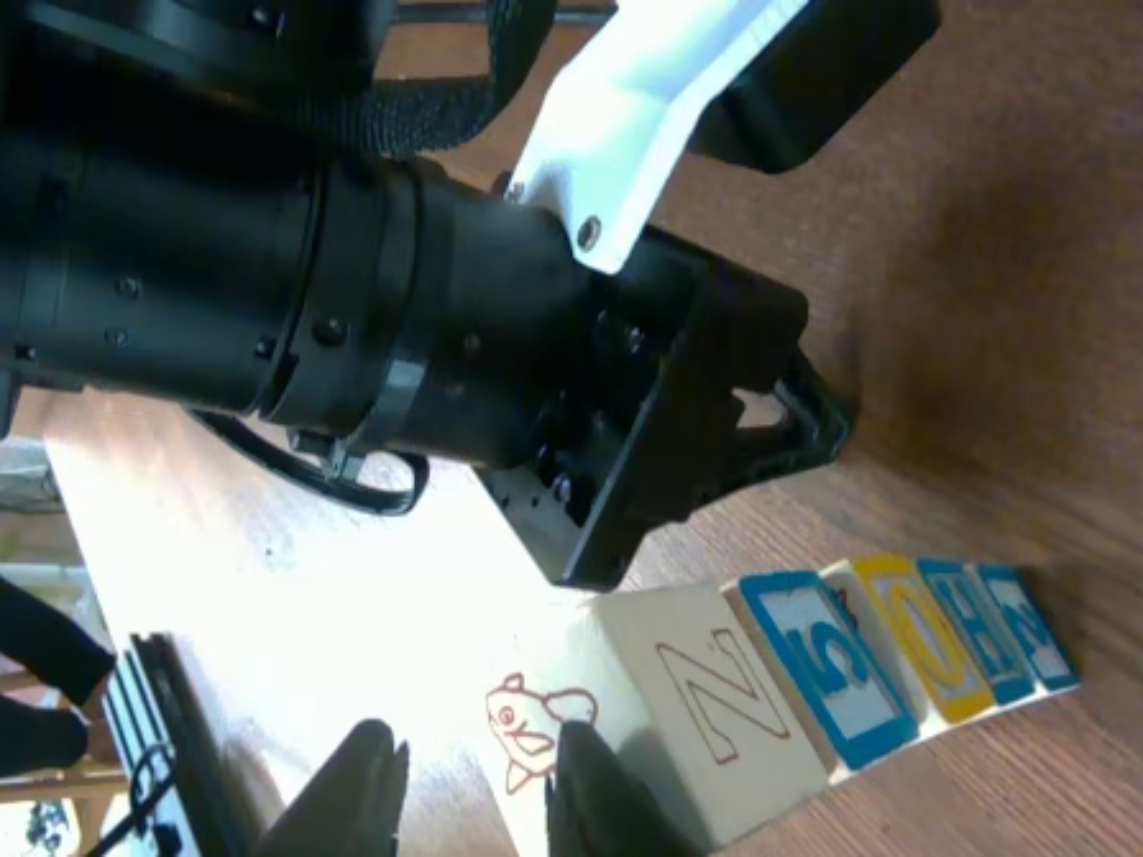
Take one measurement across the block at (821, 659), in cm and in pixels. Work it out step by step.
True span ≈ 2.9 cm
Endpoints: (772, 573), (877, 757)
Span in the image = √((877 - 772)² + (757 - 573)²) = 212 px
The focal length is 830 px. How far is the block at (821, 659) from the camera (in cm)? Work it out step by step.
Depth = focal length × true span / span in the image = 830 × 2.9 / 212 = 11.4 cm
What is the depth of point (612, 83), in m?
0.160
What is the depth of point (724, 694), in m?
0.101
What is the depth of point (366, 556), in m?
0.378
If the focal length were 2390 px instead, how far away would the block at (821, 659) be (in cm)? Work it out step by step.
Depth = focal length × true span / span in the image = 2390 × 2.9 / 212 = 32.7 cm
